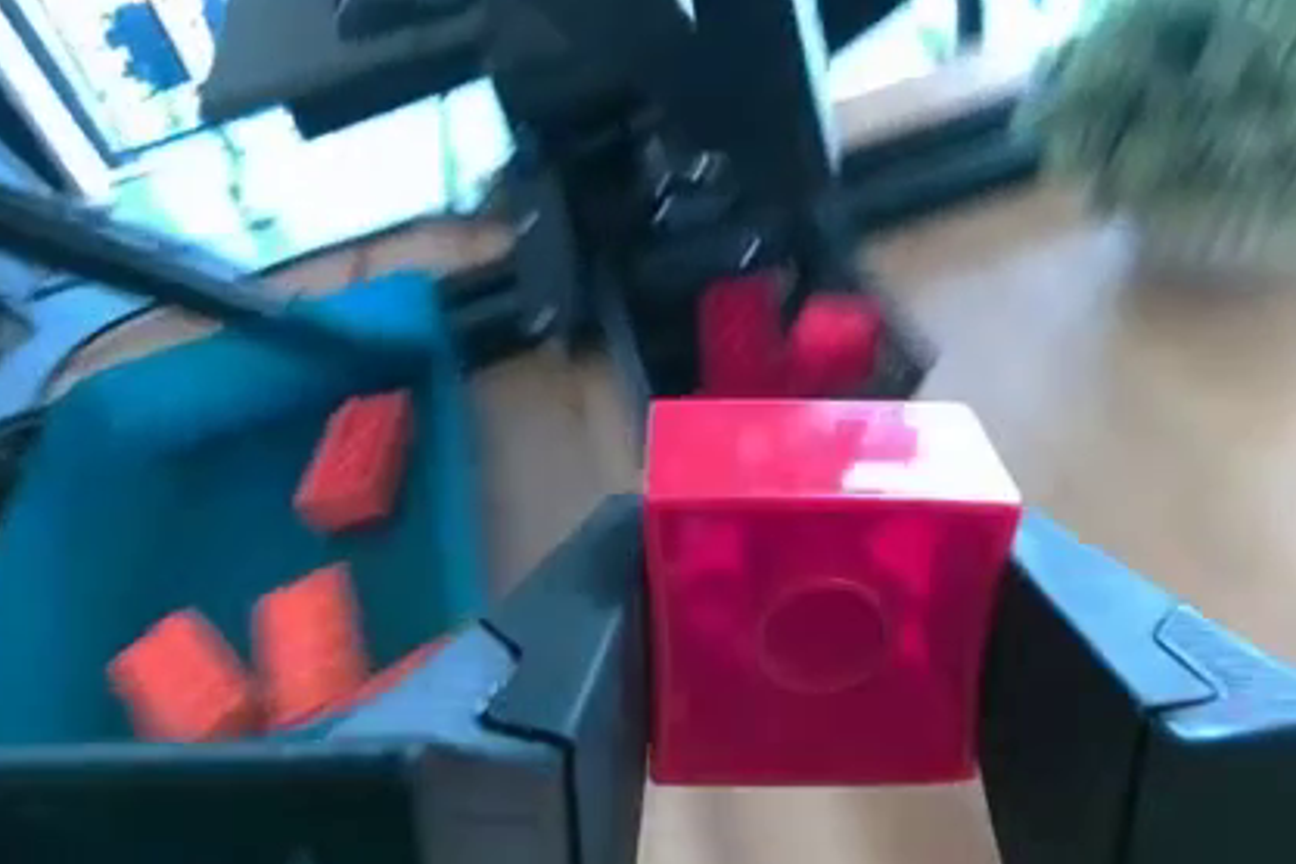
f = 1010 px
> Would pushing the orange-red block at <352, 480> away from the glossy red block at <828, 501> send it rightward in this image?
No.
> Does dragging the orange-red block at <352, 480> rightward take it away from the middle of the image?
No.
